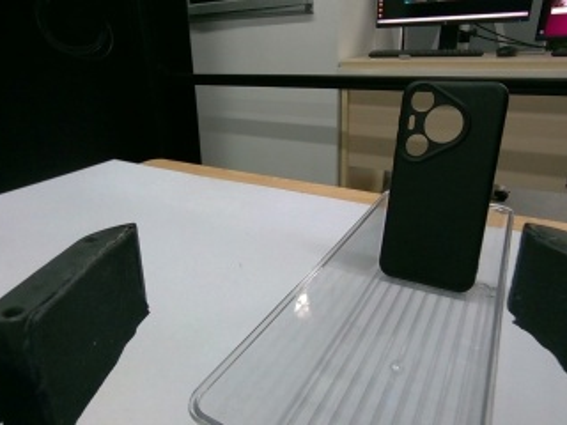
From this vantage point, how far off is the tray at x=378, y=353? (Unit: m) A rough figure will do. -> approximately 0.26 m
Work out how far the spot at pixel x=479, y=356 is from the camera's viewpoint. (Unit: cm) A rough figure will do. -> approximately 25 cm
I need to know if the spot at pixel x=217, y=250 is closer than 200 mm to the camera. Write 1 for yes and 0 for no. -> 0
